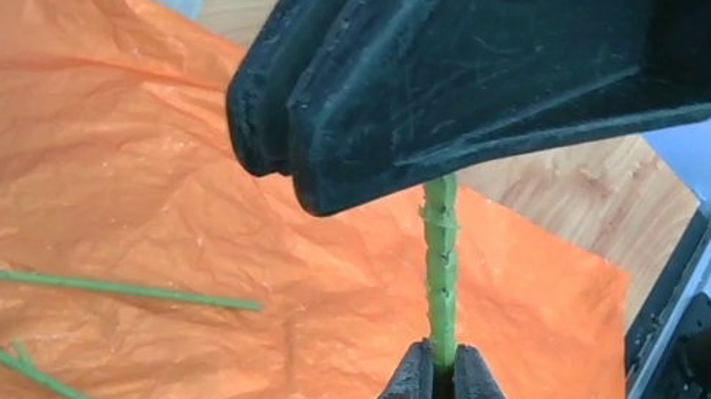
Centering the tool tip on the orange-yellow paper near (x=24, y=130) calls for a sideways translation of 23 cm left.
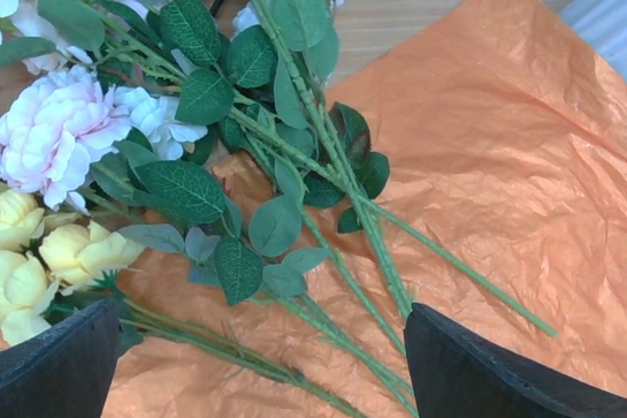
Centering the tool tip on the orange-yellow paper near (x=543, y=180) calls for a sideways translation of 21 cm right.
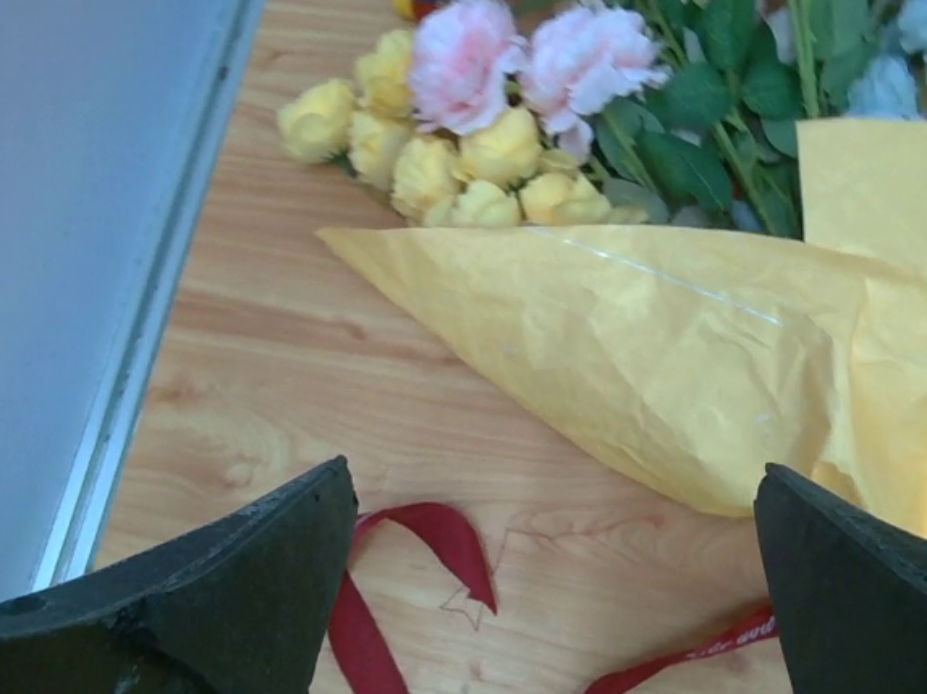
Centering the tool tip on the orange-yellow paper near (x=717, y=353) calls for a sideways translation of 7 cm right.
